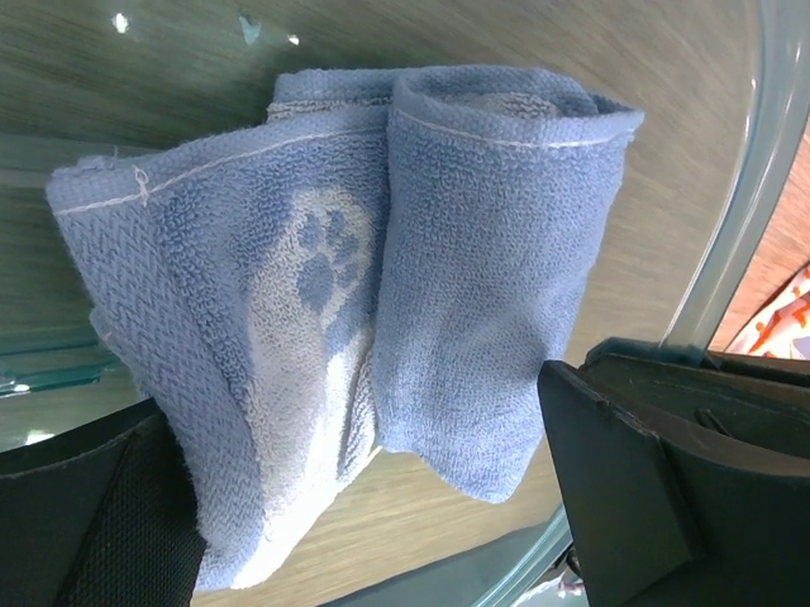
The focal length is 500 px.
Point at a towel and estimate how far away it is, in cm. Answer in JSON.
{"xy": [347, 271], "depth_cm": 13.2}
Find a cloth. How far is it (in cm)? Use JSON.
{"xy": [777, 334], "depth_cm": 46.5}
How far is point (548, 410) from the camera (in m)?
0.138
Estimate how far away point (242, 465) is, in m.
0.108
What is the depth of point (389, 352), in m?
0.143
